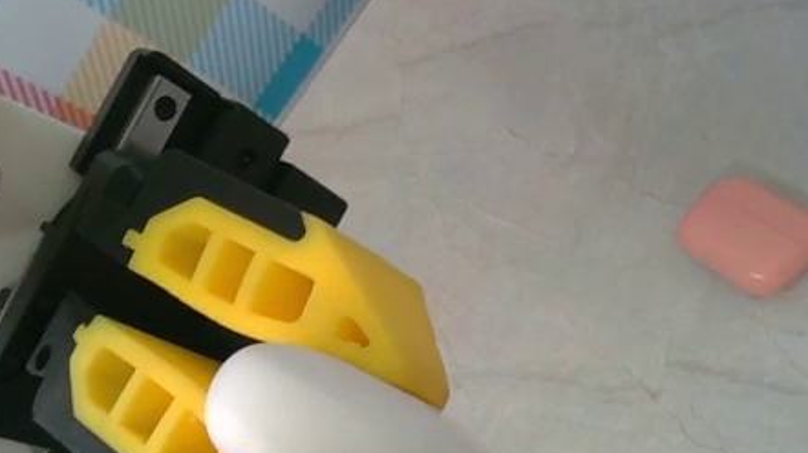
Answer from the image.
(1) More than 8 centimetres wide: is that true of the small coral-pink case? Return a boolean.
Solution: false
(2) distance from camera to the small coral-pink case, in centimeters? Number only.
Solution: 33.2
